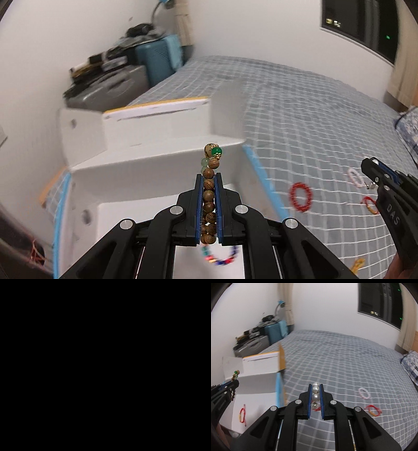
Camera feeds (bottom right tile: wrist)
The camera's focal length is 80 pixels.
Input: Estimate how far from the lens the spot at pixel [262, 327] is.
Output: 75.7 centimetres
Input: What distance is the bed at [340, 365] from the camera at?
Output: 55.7 centimetres
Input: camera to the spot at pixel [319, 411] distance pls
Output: 27.8 centimetres
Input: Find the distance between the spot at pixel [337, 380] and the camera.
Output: 42.7 centimetres
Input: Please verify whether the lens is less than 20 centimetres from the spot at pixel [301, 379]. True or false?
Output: False
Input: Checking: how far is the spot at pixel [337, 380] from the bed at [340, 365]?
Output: 16.3 centimetres
